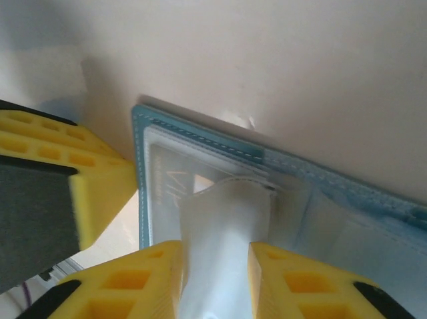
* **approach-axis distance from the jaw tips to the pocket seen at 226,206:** 14 millimetres.
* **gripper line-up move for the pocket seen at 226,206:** Right: 4 millimetres, up: 10 millimetres.
